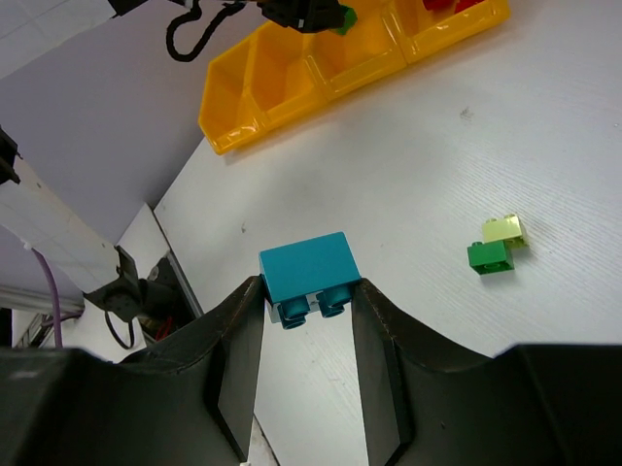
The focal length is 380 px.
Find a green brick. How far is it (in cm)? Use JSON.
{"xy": [489, 257], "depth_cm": 33.5}
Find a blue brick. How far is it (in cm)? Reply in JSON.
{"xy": [314, 272], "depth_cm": 13.2}
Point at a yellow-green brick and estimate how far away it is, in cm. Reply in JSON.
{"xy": [508, 230], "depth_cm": 33.2}
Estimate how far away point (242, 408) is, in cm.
10.3
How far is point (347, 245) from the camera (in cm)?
13.8
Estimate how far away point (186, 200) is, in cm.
75.2
